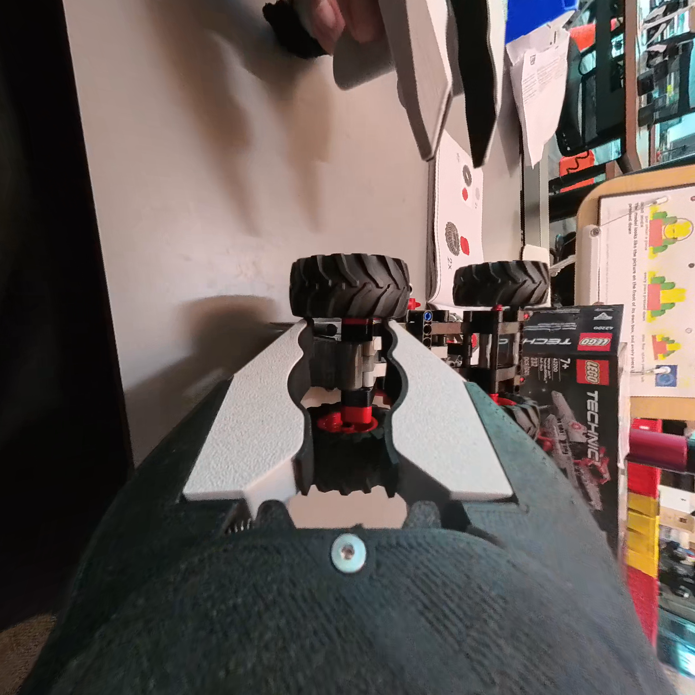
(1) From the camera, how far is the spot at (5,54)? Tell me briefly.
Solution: In this image, the depth of the spot at (5,54) is roughly 11.6 cm.
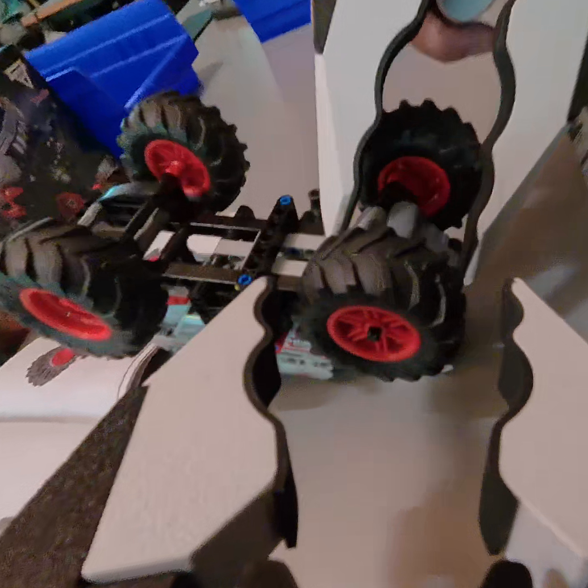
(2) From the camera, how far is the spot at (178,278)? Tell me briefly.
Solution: In this image, the depth of the spot at (178,278) is roughly 19.9 cm.
